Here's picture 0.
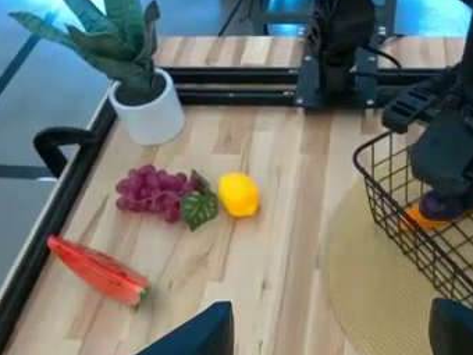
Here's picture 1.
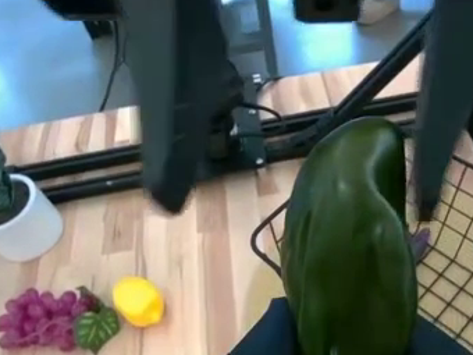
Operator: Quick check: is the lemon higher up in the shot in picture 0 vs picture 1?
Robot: Yes
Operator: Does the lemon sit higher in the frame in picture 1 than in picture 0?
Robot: No
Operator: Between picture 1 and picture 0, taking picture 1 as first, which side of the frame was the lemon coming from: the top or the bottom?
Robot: The bottom
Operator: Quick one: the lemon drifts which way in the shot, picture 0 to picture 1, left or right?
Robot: Left
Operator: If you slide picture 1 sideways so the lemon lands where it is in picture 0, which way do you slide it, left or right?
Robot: Right
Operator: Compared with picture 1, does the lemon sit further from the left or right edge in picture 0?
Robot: Left
